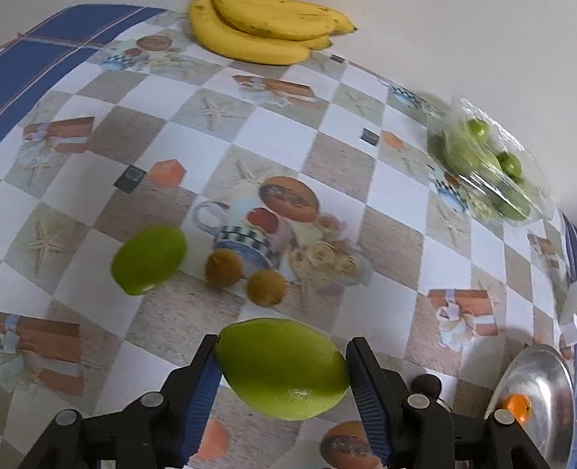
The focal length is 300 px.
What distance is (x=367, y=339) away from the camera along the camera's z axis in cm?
21.4

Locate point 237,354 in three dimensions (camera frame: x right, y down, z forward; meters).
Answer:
(-0.017, 0.039, 0.093)

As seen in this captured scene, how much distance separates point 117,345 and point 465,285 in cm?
30.6

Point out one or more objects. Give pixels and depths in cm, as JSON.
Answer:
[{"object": "checked tablecloth", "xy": [158, 152], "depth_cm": 24.0}, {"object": "green mango-like fruit", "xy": [281, 371], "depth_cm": 8.9}]

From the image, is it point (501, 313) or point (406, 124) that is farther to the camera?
point (406, 124)

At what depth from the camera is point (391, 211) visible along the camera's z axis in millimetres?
275

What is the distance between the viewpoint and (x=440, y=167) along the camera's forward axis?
33.2 cm

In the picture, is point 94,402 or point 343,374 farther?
point 94,402

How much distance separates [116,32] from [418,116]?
0.45 m

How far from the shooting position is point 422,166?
1.048ft

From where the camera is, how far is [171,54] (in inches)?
12.22

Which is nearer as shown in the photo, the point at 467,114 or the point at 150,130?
the point at 150,130

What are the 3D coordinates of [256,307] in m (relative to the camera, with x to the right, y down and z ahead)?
(-0.022, 0.051, 0.205)

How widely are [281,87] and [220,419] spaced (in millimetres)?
328

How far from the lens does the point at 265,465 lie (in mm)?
155

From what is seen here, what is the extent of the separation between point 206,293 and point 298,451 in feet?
0.42

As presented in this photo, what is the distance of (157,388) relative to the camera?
0.16 metres

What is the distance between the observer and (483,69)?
32.8 centimetres
